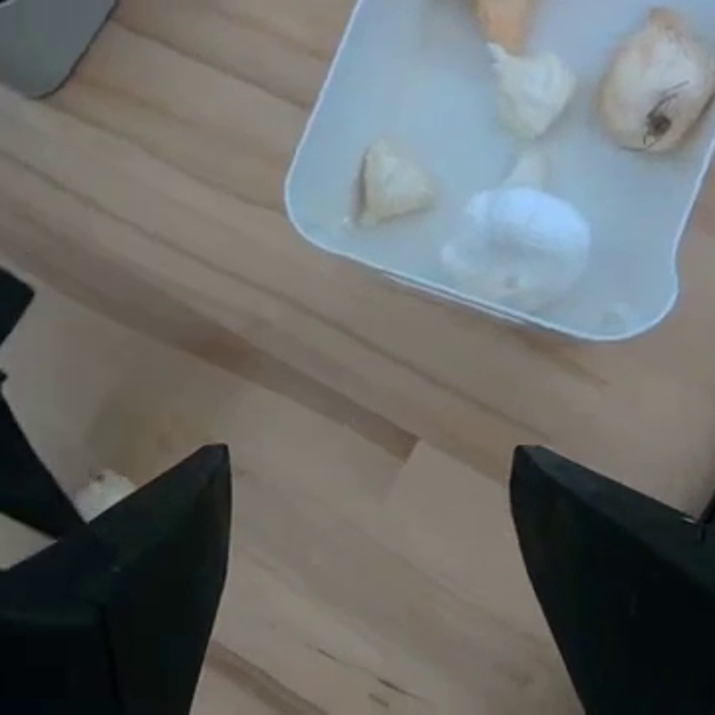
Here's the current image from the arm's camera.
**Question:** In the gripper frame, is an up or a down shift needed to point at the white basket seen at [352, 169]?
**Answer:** Shift up.

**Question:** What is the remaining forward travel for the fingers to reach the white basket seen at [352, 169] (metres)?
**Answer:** Around 0.185 metres to go.

